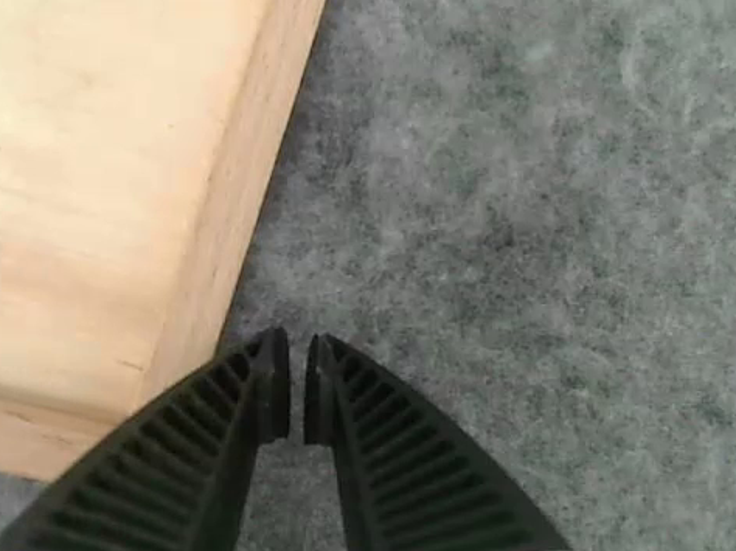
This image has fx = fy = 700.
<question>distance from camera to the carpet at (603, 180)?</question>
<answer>6.3 in.</answer>
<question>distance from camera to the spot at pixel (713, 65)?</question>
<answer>6.7 in.</answer>
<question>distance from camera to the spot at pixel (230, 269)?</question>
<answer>5.1 in.</answer>
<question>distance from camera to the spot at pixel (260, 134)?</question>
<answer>5.2 in.</answer>
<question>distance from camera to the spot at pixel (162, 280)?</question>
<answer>5.1 in.</answer>
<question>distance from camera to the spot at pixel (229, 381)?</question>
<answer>4.5 in.</answer>
